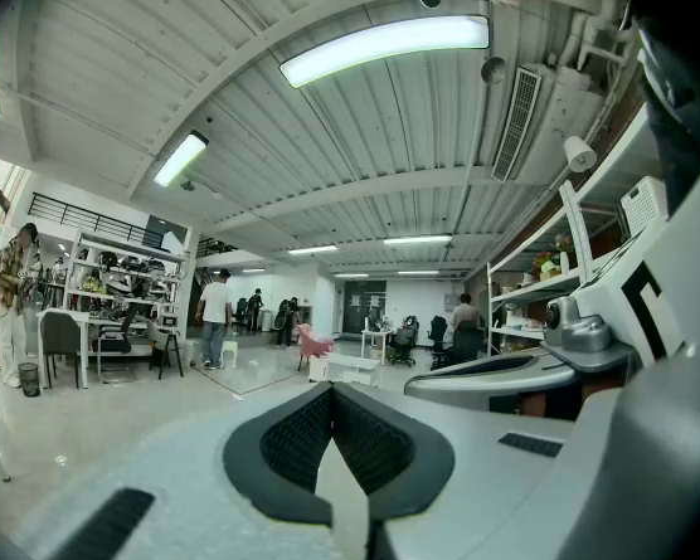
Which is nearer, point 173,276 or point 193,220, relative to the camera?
point 173,276

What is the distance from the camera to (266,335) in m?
5.394

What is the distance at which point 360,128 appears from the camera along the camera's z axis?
1.654 m

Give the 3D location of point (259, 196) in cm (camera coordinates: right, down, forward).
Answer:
(-145.4, -139.5, 277.9)

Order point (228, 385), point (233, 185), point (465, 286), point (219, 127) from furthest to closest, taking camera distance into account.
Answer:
point (465, 286) > point (233, 185) > point (228, 385) > point (219, 127)

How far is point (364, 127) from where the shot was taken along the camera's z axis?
163.8 centimetres

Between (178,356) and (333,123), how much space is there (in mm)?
3463

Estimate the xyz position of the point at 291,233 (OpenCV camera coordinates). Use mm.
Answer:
(-1356, -1108, 4242)

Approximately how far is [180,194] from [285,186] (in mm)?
1998

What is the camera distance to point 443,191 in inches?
101.44

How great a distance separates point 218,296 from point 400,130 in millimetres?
3331

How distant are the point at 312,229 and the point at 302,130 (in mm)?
2499

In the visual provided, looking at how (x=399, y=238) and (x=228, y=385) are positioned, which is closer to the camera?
(x=228, y=385)

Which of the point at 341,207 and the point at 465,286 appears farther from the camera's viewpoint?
the point at 465,286

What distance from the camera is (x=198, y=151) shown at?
1.286 meters

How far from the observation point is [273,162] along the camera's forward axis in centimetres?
208.2

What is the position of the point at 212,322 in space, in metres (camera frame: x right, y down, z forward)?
(-2.233, 0.695, 2.565)

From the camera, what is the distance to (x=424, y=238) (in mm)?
3273

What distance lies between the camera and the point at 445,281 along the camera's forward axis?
19.540ft

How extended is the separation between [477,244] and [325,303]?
15.196 feet

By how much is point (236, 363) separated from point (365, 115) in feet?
13.963

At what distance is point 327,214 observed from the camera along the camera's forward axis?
3.411 m

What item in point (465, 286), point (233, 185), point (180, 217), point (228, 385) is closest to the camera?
point (228, 385)
